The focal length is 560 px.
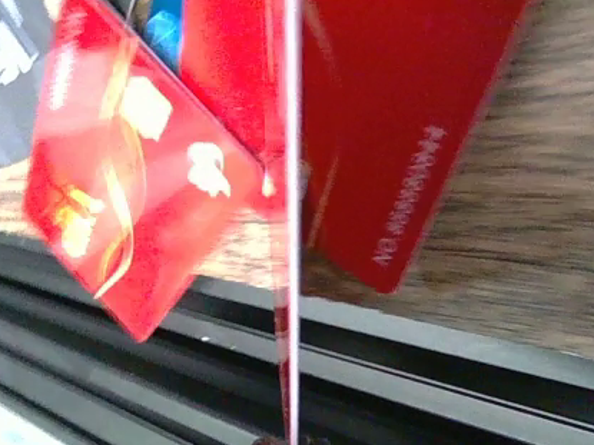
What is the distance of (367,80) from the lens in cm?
8.5

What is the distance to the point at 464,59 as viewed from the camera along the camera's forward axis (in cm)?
7.6

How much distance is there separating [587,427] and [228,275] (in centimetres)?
7.8

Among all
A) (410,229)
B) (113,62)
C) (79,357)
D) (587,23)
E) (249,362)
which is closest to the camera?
(587,23)

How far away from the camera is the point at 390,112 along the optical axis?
85 millimetres

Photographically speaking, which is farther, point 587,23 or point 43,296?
point 43,296

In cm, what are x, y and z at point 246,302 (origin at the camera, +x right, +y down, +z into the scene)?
(-1.3, 2.1, 14.4)

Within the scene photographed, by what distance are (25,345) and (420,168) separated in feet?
0.631

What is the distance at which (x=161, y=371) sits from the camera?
0.170 meters

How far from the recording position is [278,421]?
0.143 m

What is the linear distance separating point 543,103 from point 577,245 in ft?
0.066

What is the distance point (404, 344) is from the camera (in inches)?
4.75

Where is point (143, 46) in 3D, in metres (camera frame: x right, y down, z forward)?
(-0.029, -0.034, 0.109)

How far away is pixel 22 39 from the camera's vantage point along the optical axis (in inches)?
5.24

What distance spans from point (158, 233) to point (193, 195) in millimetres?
22

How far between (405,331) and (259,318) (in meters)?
0.045

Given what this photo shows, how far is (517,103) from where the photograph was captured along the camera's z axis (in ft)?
0.248

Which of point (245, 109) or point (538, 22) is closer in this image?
point (538, 22)

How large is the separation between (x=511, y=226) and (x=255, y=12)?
0.052m

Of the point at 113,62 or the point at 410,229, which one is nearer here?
the point at 410,229

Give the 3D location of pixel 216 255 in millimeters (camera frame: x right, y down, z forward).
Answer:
(-18, 8, 126)

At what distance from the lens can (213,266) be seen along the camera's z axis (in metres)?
0.128

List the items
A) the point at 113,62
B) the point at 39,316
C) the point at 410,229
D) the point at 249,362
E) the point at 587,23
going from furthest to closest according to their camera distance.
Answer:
the point at 39,316 → the point at 249,362 → the point at 113,62 → the point at 410,229 → the point at 587,23
